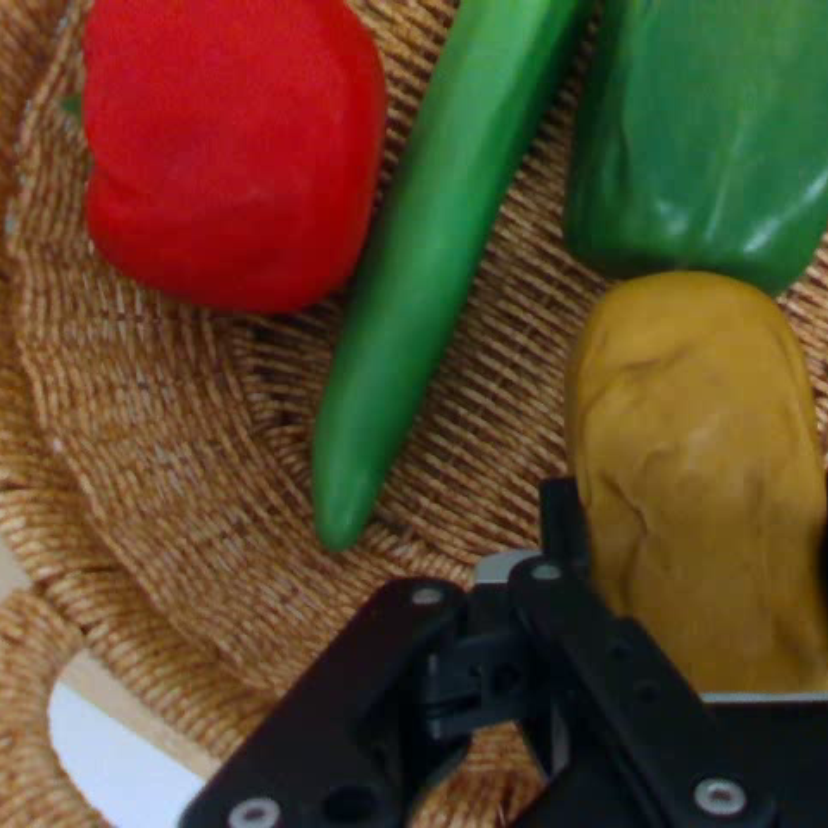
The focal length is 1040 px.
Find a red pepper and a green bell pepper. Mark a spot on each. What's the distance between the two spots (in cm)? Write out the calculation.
Red pepper: at (232, 147), depth ≈ 21.7 cm
Green bell pepper: at (721, 123), depth ≈ 23.4 cm
Gap in the image plane ≈ 10.5 cm
Depth gap = 23.4 − 21.7 = 1.7 cm
Total distance = √(gap in the image plane² + depth gap²) = √(10.5² + 1.7²) = 10.6 cm
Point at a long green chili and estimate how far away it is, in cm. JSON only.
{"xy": [423, 261], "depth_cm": 25.9}
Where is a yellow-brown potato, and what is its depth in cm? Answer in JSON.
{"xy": [702, 485], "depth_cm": 17.4}
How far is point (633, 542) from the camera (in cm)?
17.8
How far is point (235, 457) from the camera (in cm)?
28.8
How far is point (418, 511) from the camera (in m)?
0.297
